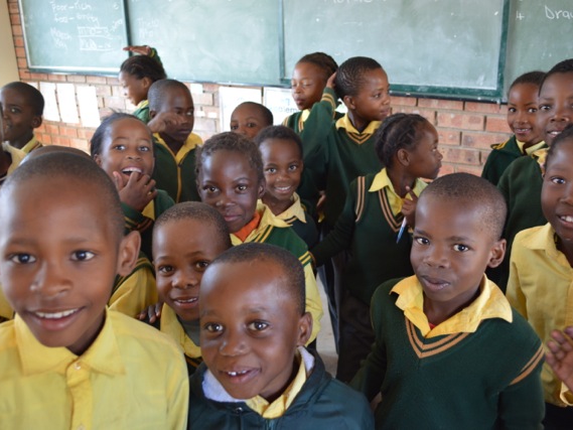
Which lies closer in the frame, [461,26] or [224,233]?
[224,233]

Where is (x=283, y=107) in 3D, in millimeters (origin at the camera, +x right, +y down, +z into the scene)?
(-23, -806, 4176)

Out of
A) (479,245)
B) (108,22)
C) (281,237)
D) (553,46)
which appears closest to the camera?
(479,245)

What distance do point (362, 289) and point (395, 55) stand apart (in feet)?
6.36

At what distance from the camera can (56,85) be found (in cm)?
550

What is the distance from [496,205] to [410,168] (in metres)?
0.72

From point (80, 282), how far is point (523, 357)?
0.95 m

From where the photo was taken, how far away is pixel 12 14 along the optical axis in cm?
551

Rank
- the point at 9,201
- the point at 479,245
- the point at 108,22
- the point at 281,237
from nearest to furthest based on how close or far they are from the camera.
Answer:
the point at 9,201 → the point at 479,245 → the point at 281,237 → the point at 108,22

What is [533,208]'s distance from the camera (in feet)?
6.20

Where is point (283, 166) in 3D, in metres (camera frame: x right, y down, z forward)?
(-0.01, -0.20, 2.25)

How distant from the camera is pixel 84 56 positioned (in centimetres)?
514

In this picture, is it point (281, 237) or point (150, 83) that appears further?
point (150, 83)

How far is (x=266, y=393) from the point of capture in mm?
1147

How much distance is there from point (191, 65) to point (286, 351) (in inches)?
152

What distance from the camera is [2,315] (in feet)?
3.99

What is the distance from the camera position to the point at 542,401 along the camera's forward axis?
1.27m

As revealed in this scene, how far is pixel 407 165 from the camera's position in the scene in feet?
6.74

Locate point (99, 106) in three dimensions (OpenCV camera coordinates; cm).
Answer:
(-176, -102, 525)

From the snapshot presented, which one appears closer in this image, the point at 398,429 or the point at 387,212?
the point at 398,429

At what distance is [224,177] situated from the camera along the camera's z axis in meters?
1.77

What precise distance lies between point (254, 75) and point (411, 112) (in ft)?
4.37

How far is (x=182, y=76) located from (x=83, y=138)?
60.4 inches
